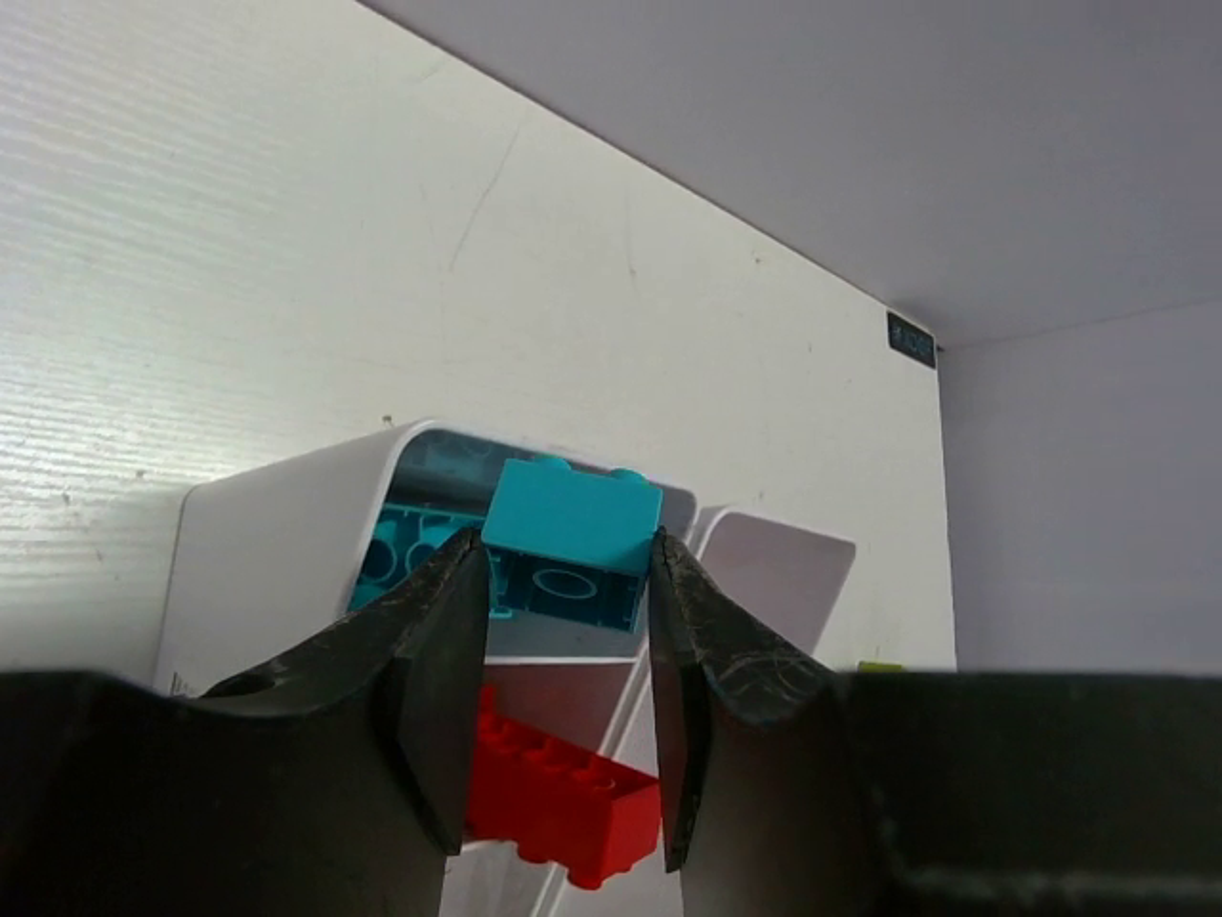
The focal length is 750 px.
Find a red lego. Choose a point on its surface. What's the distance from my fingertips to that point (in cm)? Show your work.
Where the fingertips would meet: pixel (569, 550), depth ≈ 14.9 cm
Red lego: pixel (579, 810), depth ≈ 18.0 cm
Ahead = object depth − fingertip depth = 18.0 − 14.9 = 3.1 cm
Right of the fingertips ≈ 0.1 cm
Down from the fingertips ≈ 6.7 cm
Total distance = √(ahead² + right² + down²) = √(3.1² + 0.1² + 6.7²) = 7.4 cm
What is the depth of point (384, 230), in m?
0.298
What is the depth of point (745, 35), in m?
0.320
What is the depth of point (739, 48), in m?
0.329
